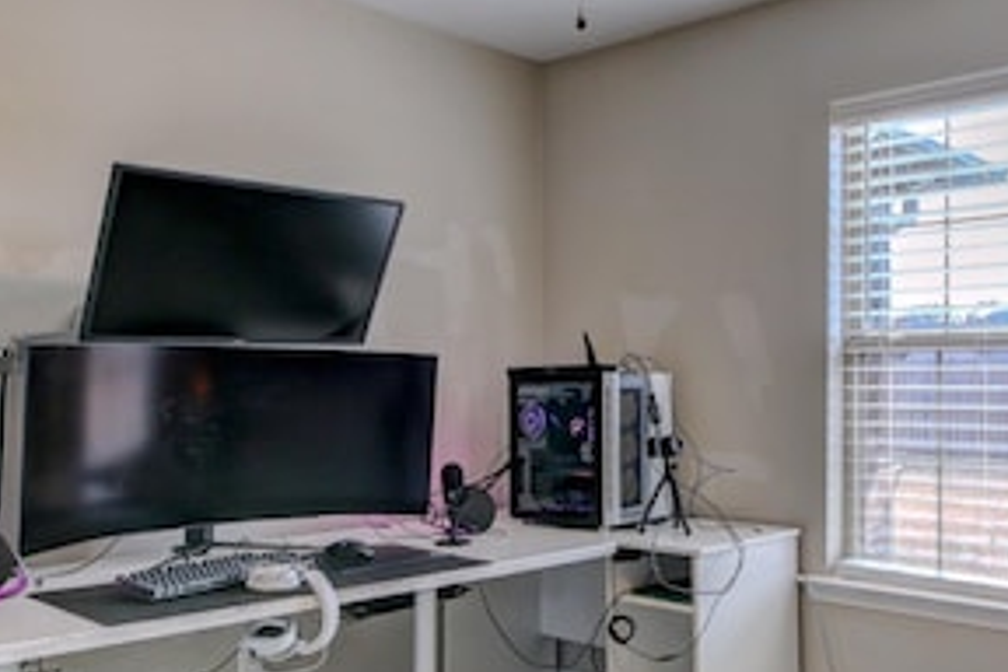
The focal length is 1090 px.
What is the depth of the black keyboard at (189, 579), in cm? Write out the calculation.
Endpoints: (121, 584), (256, 560)
Physical size ≈ 31.1 cm
Size in the image = √((256 - 121)² + (584 - 560)²) = 137 px
Depth = focal length · physical size / size in the image = 1090 · 31.1 / 137 = 247.4 cm
